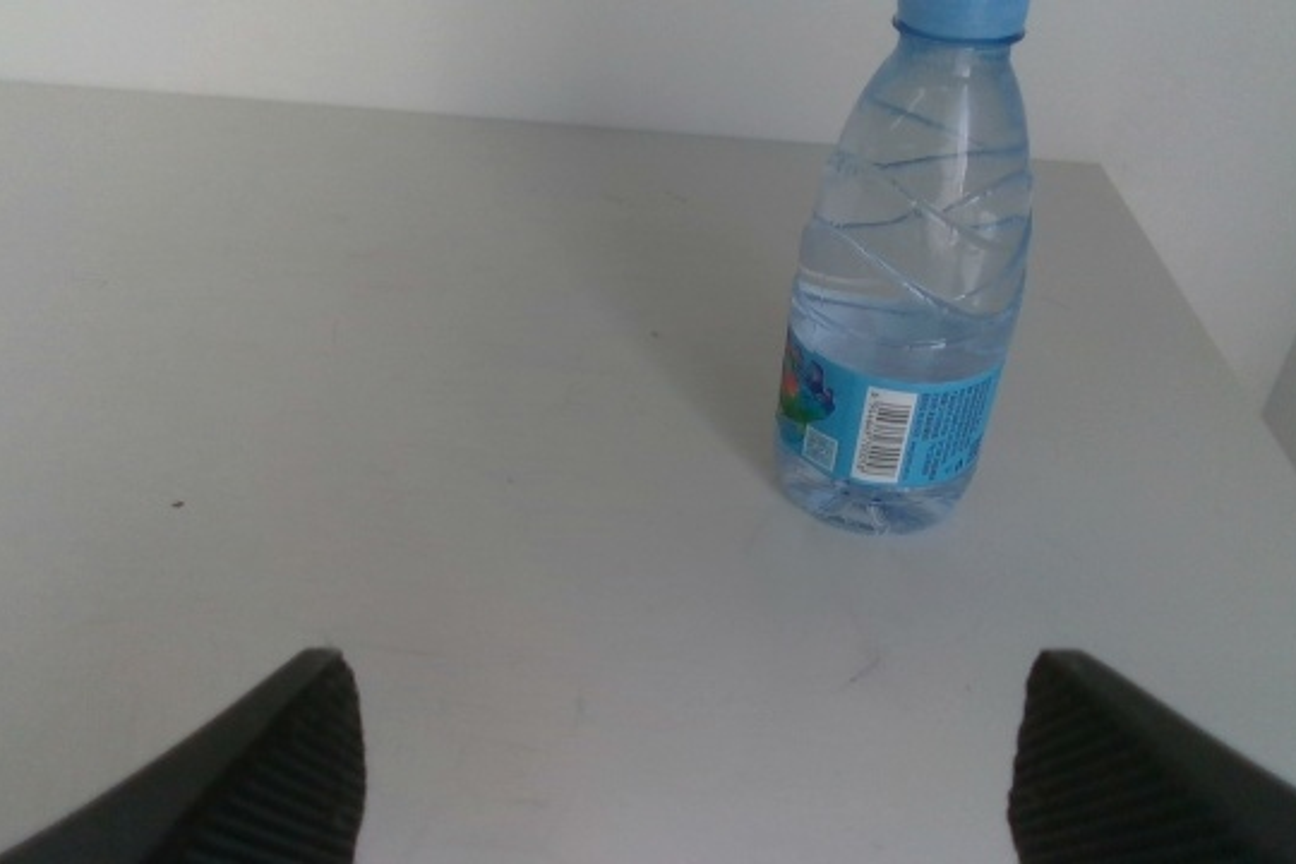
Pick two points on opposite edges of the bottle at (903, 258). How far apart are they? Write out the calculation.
Actual size ≈ 6.0 cm
Edge pixels: (803, 241), (1023, 280)
Size in pixels = √((1023 − 803)² + (280 − 241)²) = 223 px
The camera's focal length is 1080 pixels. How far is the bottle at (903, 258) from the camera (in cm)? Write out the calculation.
Depth = focal length × actual size / size in pixels = 1080 × 6.0 / 223 = 29.1 cm
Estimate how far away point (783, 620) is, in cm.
31.3
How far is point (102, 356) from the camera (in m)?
0.412
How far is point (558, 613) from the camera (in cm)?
31.2
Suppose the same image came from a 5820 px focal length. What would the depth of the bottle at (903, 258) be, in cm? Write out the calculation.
Depth = focal length × actual size / size in pixels = 5820 × 6.0 / 223 = 156.6 cm
